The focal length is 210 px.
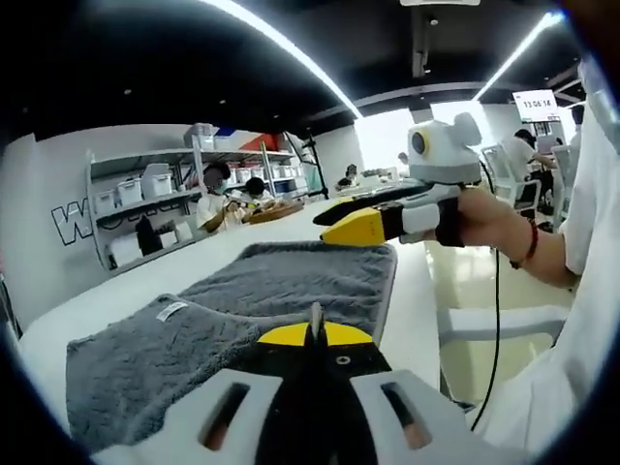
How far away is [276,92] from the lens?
10.208 ft

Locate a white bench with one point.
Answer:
[494, 321]

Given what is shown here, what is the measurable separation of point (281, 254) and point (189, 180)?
9.664 feet

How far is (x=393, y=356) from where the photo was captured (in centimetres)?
11.6

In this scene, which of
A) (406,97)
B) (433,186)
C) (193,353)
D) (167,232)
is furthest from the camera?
(406,97)

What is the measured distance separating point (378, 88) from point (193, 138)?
158.92 inches

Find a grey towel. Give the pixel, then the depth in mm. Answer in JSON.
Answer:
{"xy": [291, 279], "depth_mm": 274}

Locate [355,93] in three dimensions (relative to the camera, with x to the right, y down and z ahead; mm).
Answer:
(970, -3191, 3894)

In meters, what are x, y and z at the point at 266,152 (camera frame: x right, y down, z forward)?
(-0.889, -1.512, 3.665)

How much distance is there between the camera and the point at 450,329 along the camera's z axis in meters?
0.220

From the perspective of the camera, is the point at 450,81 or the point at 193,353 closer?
the point at 193,353

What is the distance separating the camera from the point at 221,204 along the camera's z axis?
1.571m

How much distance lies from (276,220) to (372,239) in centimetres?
103.3

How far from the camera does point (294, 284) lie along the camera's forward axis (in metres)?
0.256

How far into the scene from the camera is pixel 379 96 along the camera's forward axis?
157.36 inches

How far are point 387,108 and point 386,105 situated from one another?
157 millimetres

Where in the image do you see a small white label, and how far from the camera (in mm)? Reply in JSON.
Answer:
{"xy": [171, 310], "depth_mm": 213}

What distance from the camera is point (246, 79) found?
2.422m

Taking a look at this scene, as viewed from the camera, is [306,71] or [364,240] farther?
[306,71]

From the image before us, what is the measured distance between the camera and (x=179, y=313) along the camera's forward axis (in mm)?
208

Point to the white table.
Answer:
(107, 295)
